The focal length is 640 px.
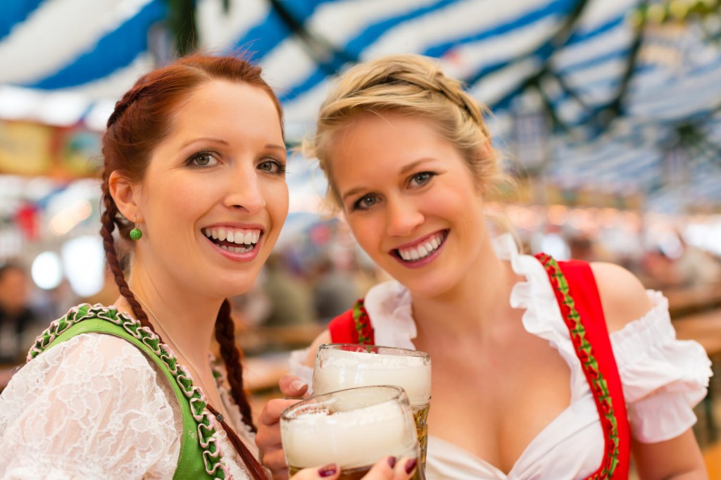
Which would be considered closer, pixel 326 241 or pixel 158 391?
pixel 158 391

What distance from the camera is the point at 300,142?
1.95 m

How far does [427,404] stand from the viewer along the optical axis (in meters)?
0.97

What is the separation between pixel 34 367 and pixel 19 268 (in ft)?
14.1

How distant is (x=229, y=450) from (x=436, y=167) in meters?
0.71

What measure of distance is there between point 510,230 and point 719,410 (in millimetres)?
4247

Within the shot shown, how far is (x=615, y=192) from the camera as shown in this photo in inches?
645

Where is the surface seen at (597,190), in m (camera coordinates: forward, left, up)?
(15.59, -5.81, 1.22)

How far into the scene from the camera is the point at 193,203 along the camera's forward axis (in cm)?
107

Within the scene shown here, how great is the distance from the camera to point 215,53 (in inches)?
54.2

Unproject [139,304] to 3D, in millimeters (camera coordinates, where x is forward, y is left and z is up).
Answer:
(1122, 391, -114)

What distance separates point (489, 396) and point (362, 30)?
5.05m

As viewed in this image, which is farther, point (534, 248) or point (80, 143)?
point (534, 248)

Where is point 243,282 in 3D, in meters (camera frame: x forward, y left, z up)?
(1.13, 0.21, -0.08)

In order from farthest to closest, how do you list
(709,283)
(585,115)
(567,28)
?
(585,115) → (709,283) → (567,28)

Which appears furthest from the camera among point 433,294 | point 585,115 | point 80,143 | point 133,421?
point 585,115

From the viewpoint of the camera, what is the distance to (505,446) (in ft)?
4.49

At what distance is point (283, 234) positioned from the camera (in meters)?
13.8

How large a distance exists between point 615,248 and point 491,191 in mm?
18204

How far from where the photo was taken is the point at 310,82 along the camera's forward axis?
616 cm

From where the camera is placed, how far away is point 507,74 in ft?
26.5

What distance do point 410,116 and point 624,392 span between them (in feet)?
2.55
